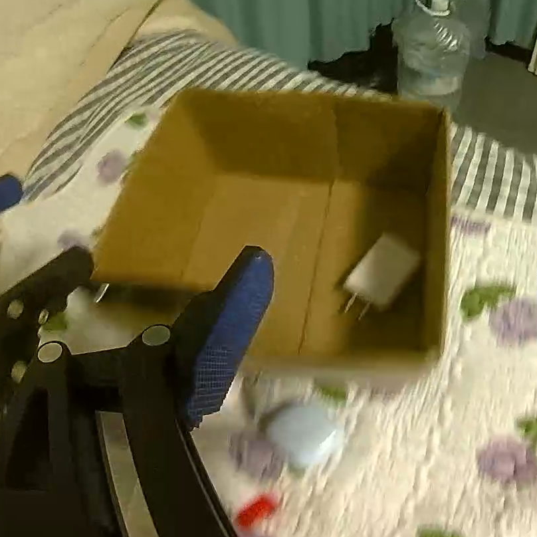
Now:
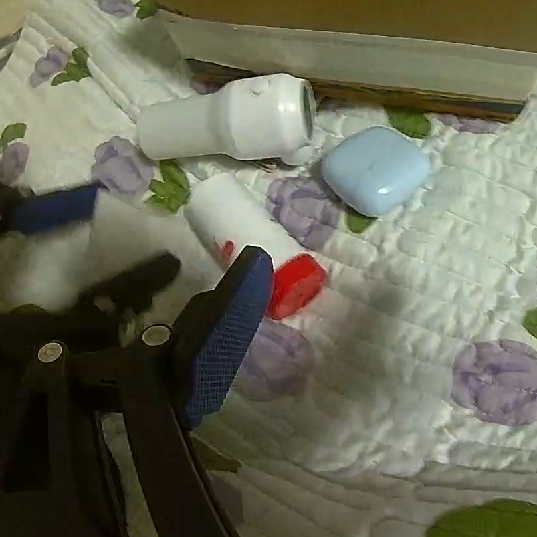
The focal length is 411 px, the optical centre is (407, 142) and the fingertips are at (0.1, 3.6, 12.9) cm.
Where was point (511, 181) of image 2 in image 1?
[410, 438]
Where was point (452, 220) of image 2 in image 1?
[364, 471]
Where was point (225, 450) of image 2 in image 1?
out of view
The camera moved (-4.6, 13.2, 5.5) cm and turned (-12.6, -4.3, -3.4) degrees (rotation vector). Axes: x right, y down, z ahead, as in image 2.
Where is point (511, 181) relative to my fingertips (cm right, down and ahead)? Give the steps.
Same point in image 1: (410, 438)
Lens distortion: too large to triangulate
Depth by eye ≈ 22.2 cm
Right of the camera = (x − centre x) × depth ÷ focal length = (511 − 407) × 22.2 ÷ 411 = 5.6 cm
Down from the camera = (y − centre y) × depth ÷ focal length = (181 − 142) × 22.2 ÷ 411 = 2.1 cm
From the fingertips = (right, down, depth) − fingertips = (5.6, 2.1, 22.2) − (0.1, 3.6, 12.9) = (5.5, -1.5, 9.3) cm
Between the fingers? no
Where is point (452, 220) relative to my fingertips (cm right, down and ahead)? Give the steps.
Same point in image 1: (364, 471)
Lens distortion: too large to triangulate
Depth by eye ≈ 20.8 cm
Right of the camera = (x − centre x) × depth ÷ focal length = (452 − 407) × 20.8 ÷ 411 = 2.3 cm
Down from the camera = (y − centre y) × depth ÷ focal length = (220 − 142) × 20.8 ÷ 411 = 3.9 cm
From the fingertips = (right, down, depth) − fingertips = (2.3, 3.9, 20.8) − (0.1, 3.6, 12.9) = (2.2, 0.3, 7.9) cm
Between the fingers? no
